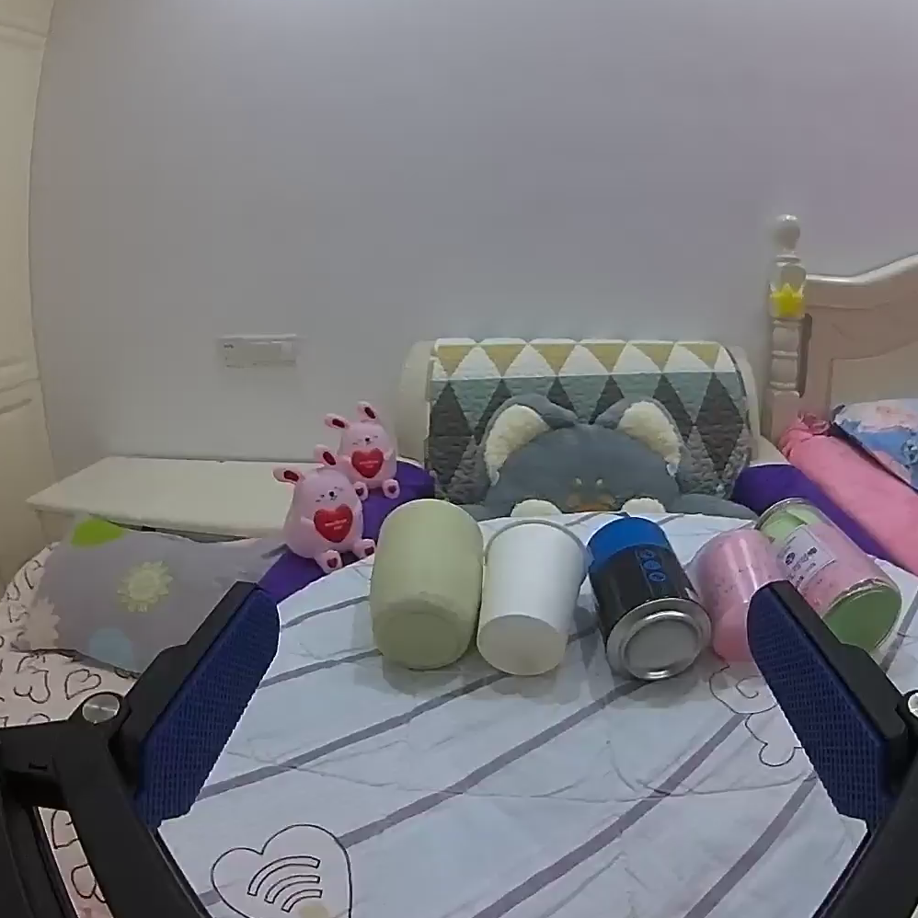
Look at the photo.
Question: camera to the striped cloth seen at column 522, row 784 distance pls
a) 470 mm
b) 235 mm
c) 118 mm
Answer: b) 235 mm

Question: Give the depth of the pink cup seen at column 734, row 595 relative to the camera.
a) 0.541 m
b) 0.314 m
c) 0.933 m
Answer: b) 0.314 m

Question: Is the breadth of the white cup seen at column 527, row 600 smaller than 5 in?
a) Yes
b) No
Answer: a) Yes

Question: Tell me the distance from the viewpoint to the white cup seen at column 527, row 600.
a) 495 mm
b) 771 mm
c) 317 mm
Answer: c) 317 mm

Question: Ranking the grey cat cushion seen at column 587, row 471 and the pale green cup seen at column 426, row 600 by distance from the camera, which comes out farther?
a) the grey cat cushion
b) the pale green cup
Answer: a) the grey cat cushion

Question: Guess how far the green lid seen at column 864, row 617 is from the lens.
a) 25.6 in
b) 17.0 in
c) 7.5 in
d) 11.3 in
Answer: d) 11.3 in

